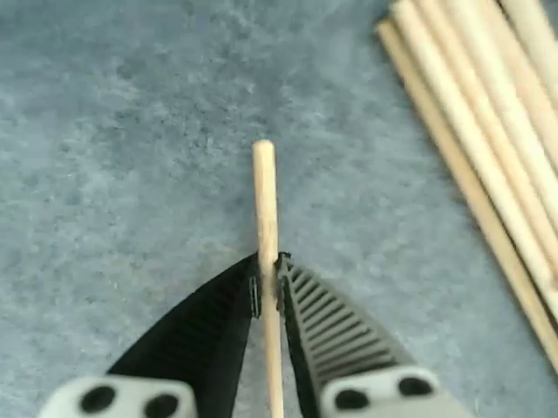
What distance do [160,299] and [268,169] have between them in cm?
7.3

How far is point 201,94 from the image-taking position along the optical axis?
106 millimetres

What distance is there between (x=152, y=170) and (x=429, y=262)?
0.097 meters

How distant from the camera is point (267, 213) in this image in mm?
122

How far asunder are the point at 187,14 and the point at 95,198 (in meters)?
0.066

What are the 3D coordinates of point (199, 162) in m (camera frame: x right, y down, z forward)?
(-0.024, -0.014, 0.118)

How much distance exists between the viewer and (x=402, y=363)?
0.082 m

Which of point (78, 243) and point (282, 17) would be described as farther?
point (78, 243)

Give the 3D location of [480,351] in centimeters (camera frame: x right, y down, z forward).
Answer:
(8.2, 5.8, 16.2)

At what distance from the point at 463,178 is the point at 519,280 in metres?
0.049

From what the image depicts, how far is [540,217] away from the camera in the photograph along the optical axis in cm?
11.9

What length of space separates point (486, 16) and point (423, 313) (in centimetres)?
10.3

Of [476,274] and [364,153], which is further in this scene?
[476,274]

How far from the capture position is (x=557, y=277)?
0.129 metres

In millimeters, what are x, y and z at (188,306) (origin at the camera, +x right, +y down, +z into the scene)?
(-23, 25, 102)

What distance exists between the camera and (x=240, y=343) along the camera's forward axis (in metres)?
0.102

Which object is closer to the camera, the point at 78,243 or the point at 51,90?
the point at 51,90

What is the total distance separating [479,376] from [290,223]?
0.114 meters

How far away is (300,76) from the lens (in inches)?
4.03

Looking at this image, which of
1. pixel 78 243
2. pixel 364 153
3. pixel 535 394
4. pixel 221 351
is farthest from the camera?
pixel 535 394

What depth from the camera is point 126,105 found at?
0.109m

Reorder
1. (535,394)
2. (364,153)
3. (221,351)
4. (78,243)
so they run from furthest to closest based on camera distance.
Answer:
(535,394)
(78,243)
(364,153)
(221,351)

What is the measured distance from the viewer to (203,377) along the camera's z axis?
0.265 ft
